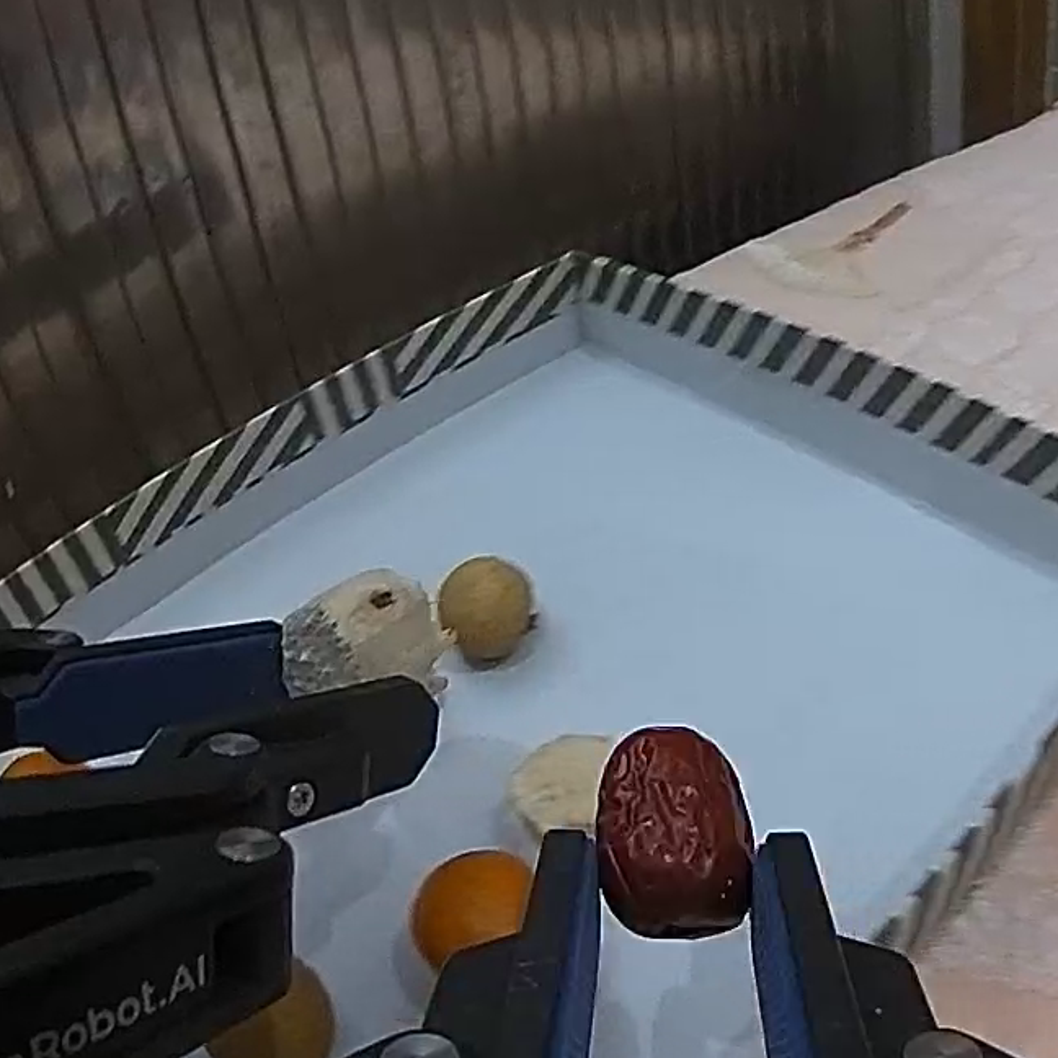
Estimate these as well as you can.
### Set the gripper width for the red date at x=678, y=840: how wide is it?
About 2.0 centimeters.

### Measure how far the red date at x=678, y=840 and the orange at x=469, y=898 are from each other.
About 6.0 centimeters.

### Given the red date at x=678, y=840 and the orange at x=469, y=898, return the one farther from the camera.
The orange.

